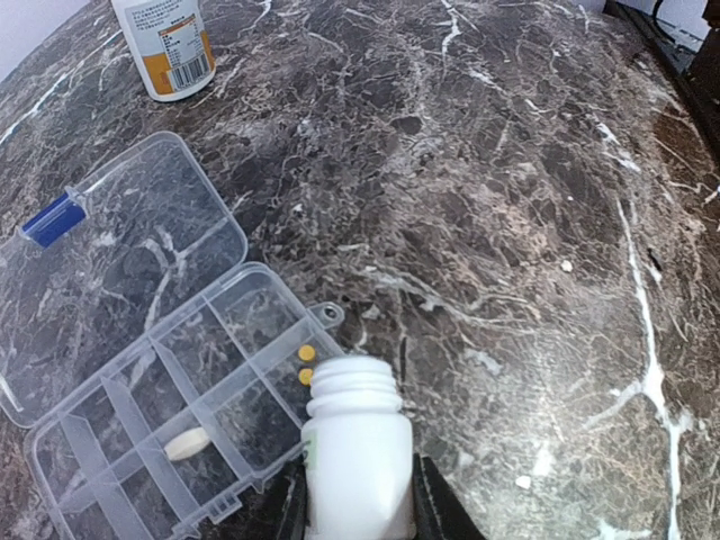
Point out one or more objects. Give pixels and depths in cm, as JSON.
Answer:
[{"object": "uncapped white bottle", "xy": [358, 450], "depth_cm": 8.0}, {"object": "blue catch", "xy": [51, 219], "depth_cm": 12.2}, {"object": "worktop", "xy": [506, 225], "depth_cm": 16.6}]

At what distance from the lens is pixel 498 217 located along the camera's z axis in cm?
16.8

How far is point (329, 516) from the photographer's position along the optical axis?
0.239 feet

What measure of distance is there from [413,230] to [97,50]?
0.35 meters

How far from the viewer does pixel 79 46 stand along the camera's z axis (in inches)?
11.25

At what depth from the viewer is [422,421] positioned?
12.8 centimetres

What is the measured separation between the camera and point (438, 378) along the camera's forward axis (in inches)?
5.32

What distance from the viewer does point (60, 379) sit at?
0.437 ft

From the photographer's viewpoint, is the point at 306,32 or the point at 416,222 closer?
the point at 416,222

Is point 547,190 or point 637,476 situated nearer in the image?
point 637,476

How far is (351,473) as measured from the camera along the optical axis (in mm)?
77

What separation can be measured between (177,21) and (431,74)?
0.16 m

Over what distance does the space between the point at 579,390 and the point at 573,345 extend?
1.9 cm

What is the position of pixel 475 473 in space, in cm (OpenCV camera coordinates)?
(4.4, 7.0, 11.8)

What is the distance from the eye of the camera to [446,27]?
0.26 metres

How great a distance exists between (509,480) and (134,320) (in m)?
0.16

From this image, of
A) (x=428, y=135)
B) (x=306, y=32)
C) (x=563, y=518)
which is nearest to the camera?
(x=563, y=518)

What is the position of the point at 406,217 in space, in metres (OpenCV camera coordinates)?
(0.025, -0.024, 0.169)
